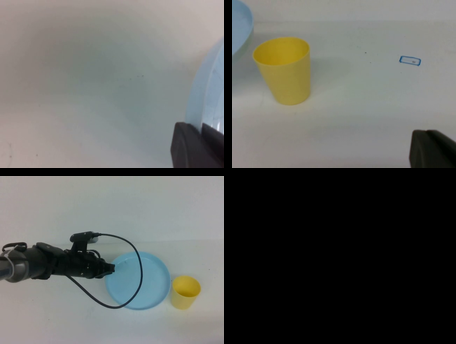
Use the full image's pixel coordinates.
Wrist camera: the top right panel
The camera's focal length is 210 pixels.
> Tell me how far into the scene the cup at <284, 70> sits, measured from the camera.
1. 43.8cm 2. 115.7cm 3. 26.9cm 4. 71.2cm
3. 26.9cm
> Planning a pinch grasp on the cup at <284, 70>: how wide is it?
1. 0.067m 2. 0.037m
1. 0.067m
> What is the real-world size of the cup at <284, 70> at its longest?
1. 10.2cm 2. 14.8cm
1. 10.2cm
